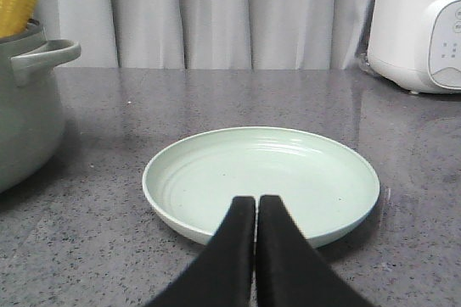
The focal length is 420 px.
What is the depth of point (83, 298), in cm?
26.5
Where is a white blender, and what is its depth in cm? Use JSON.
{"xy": [449, 22], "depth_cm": 60.4}
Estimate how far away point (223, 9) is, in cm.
78.5
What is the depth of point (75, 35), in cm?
77.4
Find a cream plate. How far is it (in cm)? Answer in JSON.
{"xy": [327, 185], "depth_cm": 38.6}
